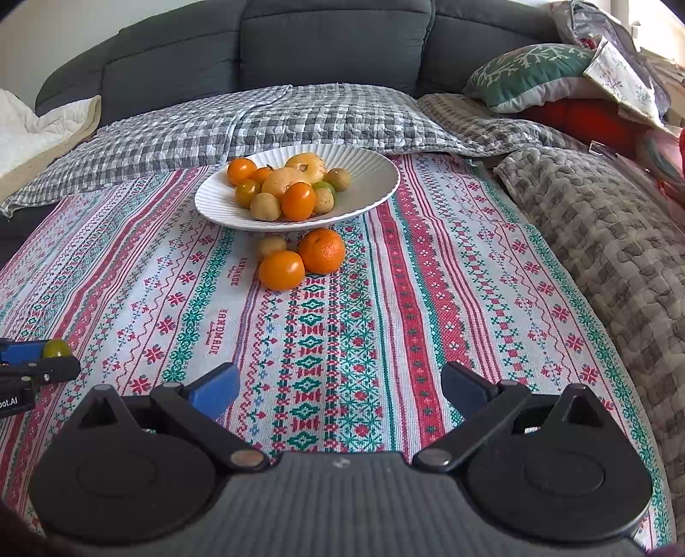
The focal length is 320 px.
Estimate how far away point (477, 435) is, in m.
0.06
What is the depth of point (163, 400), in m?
0.07
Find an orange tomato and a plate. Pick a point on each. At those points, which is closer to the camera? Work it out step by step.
Orange tomato: at (298, 202), depth ~ 27.4 cm
Plate: at (374, 175), depth ~ 33.3 cm
Compare the depths: 27.4 < 33.3
Closer to the camera: orange tomato
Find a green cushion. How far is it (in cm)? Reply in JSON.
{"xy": [536, 74], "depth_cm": 38.4}
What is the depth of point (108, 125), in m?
0.77
